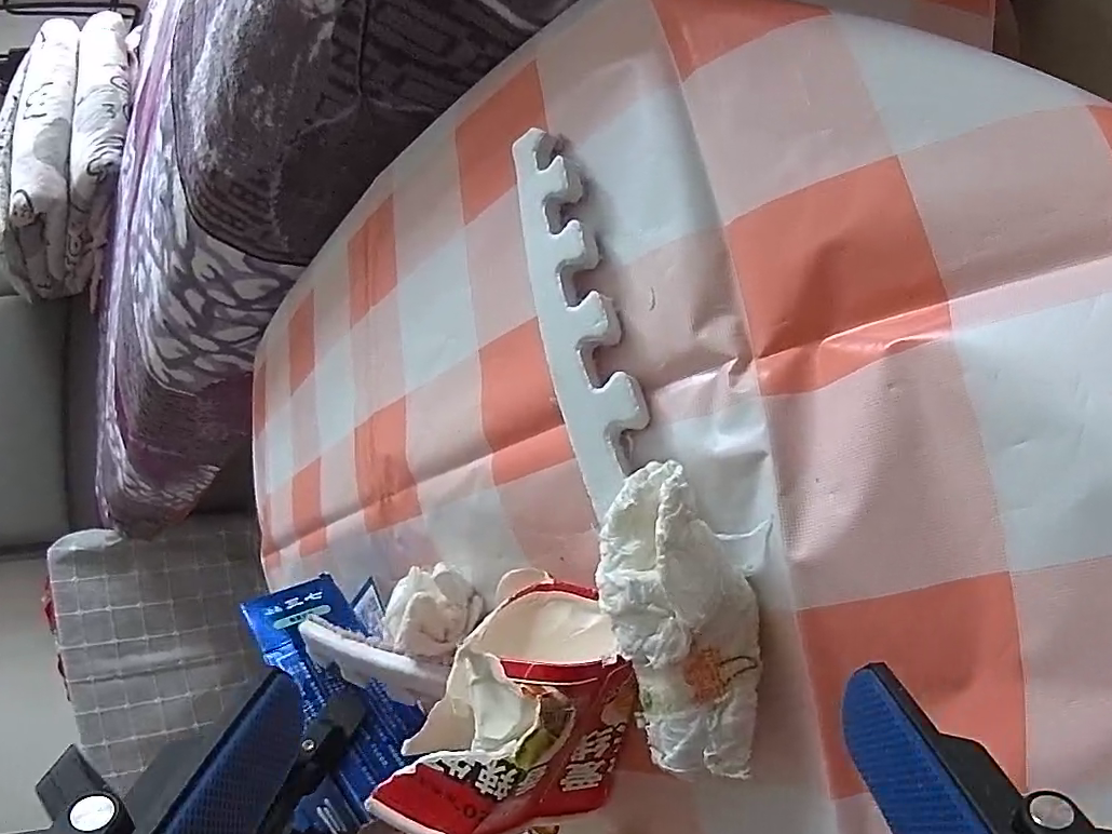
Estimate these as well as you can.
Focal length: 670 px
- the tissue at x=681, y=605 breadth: 1.5 inches.
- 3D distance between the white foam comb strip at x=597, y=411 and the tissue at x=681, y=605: 2.5 inches.
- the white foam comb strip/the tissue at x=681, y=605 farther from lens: The white foam comb strip.
